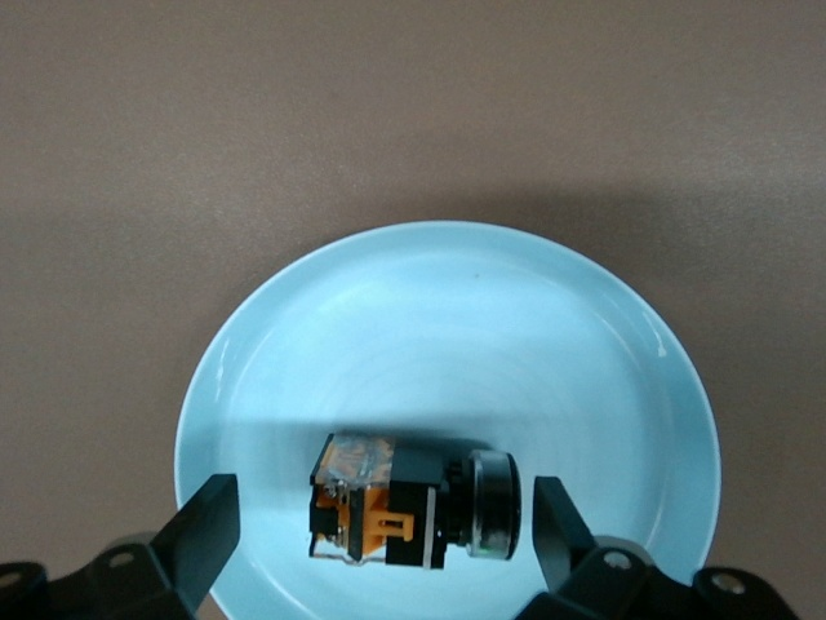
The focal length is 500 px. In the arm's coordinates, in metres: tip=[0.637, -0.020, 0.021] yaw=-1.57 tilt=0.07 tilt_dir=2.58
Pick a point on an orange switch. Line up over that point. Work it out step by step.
Orange switch: at (414, 501)
Going straight down, the gripper lands at: (385, 504)
Gap right in the picture: about 0.010 m
Gap up in the picture: about 0.006 m
Picture right, in the arm's axes = (cos(yaw), sin(yaw)) = (cos(-1.57), sin(-1.57)) = (0.001, -1.000)
Picture up, in the arm's axes = (-sin(yaw), cos(yaw)) = (1.000, 0.001)
Move = gap right * picture right + gap up * picture up = 0.010 * (0.001, -1.000) + 0.006 * (1.000, 0.001) = (0.006, -0.010) m
Goal = tip + move = (0.637, -0.020) + (0.006, -0.010) = (0.643, -0.030) m
Distance to move = sqrt(0.006^2 + (-0.010)^2) = 0.012 m
Lined up to begin with (within 0.02 m)? 0.012 < 0.02, so yes
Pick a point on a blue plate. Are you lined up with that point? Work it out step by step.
Blue plate: at (451, 297)
Going straight down, the gripper lands at: (385, 504)
Gap right in the picture: about 0.022 m
Gap up in the picture: about 0.067 m
Picture right, in the arm's axes = (cos(yaw), sin(yaw)) = (cos(-1.57), sin(-1.57)) = (0.001, -1.000)
Picture up, in the arm's axes = (-sin(yaw), cos(yaw)) = (1.000, 0.001)
Move = gap right * picture right + gap up * picture up = 0.022 * (0.001, -1.000) + 0.067 * (1.000, 0.001) = (0.067, -0.022) m
Goal = tip + move = (0.637, -0.020) + (0.067, -0.022) = (0.704, -0.042) m
Distance to move = sqrt(0.067^2 + (-0.022)^2) = 0.071 m
Lined up (within 0.02 m)? 0.071 >= 0.02, so no
